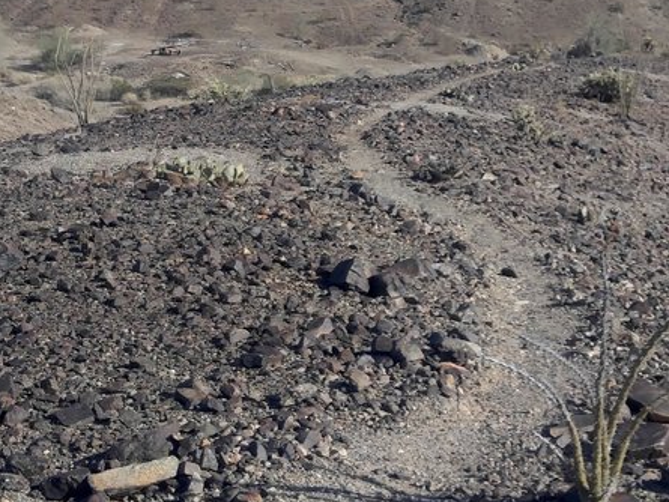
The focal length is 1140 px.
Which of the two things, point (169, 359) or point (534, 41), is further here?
point (534, 41)

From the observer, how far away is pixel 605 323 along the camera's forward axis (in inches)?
214

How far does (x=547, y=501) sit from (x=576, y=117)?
9723 mm

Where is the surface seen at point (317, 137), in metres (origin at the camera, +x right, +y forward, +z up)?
(-0.18, 12.56, 1.25)

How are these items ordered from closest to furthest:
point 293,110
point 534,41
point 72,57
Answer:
1. point 293,110
2. point 72,57
3. point 534,41

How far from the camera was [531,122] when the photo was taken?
1342 cm

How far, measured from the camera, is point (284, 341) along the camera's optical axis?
712 centimetres

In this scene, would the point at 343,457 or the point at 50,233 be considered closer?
the point at 343,457

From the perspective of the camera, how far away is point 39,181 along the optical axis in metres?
10.5

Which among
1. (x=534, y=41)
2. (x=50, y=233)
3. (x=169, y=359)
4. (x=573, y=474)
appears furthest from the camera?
(x=534, y=41)

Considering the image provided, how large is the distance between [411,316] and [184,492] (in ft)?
8.72

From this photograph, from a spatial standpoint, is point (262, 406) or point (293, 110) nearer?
point (262, 406)

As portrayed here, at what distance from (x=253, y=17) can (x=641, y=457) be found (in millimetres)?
37040

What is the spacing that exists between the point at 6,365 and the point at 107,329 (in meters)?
0.74

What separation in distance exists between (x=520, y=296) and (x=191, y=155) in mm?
4405

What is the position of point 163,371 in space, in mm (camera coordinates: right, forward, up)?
(-1015, 6720, -717)

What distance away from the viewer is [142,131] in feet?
43.9

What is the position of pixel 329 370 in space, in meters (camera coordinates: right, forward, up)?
(-0.03, 6.82, -0.71)

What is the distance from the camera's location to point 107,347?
22.8 feet

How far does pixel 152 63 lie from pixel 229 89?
1403 cm

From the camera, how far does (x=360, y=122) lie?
13.5 m

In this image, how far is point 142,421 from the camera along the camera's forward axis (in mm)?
6131

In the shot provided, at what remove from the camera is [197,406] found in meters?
6.29
